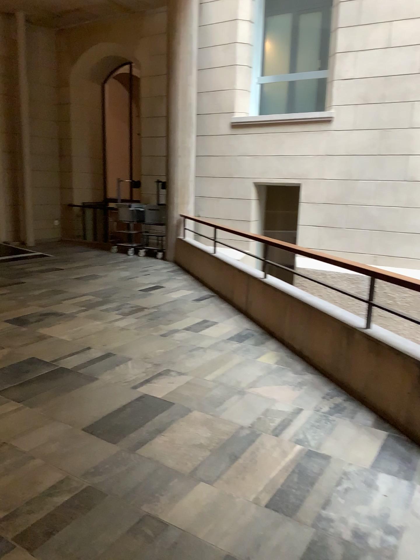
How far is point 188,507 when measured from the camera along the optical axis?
2174mm

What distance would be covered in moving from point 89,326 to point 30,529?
2.87 m

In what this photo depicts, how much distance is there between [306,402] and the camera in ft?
10.7

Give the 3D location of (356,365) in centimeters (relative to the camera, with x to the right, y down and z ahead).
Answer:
(105, 63, 337)

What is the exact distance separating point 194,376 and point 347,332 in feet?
4.01

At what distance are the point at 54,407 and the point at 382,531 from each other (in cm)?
209

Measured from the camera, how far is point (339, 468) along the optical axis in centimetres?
250

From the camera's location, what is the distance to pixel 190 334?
4.63 m

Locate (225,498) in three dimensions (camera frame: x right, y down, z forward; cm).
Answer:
(7, 106, 224)

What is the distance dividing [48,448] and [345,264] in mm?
2338

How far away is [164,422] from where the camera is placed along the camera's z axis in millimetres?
2938

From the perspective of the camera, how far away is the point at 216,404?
3.20 m

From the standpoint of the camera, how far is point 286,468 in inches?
98.2

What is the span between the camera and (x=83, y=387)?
11.2 ft

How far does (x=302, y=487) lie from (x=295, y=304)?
7.08 feet

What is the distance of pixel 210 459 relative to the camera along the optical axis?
2.56 metres

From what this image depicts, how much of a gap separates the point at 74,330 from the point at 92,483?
2.50 metres

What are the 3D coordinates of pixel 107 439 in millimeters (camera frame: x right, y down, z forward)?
(-603, 938, 2713)
